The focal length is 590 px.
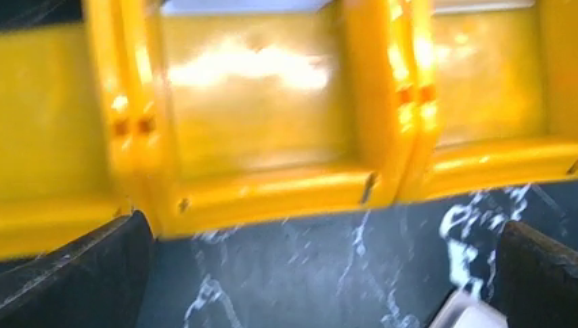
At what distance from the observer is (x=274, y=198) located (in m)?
0.285

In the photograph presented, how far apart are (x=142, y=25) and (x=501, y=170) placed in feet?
0.631

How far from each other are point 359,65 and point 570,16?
4.77 inches

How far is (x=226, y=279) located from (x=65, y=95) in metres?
0.130

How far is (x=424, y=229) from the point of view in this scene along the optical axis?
13.49 inches

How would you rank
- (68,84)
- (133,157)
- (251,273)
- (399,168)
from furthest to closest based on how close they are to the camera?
(251,273)
(68,84)
(399,168)
(133,157)

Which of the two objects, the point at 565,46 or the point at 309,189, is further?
the point at 565,46

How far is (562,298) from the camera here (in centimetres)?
10.4

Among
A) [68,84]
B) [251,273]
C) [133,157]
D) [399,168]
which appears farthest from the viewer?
[251,273]

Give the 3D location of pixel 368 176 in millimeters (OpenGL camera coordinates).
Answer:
(40, -6, -291)

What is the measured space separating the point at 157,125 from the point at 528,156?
7.39 inches

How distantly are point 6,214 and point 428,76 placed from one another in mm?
204

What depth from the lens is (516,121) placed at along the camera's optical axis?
0.341 meters

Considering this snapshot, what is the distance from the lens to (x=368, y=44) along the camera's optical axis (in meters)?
0.279

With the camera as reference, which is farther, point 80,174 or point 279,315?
point 279,315

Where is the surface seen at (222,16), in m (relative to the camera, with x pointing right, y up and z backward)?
(-0.035, 0.078, -0.315)

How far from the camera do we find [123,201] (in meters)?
0.262

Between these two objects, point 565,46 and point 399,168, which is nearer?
point 399,168

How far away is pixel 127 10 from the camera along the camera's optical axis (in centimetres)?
23.4

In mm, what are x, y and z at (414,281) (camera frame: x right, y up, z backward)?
(75, -70, -344)

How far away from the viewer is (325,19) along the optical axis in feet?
1.057

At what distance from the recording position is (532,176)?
312 millimetres

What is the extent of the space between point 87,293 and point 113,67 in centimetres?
13.9
